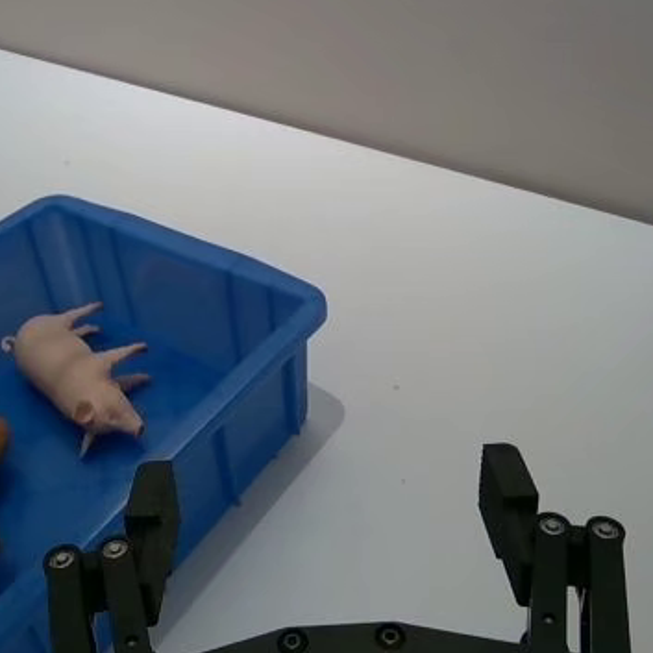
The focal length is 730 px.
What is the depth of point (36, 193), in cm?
53.7
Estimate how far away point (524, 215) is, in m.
0.488
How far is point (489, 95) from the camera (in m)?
0.501
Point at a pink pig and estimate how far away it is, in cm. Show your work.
Pixel: (54, 356)
Edges: (52, 400), (127, 345)
Span in pixels = √((127 - 52)² + (400 - 345)²) = 93 px
Actual span ≈ 4.3 cm
Depth = focal length × actual span / span in pixels = 730 × 4.3 / 93 = 33.8 cm
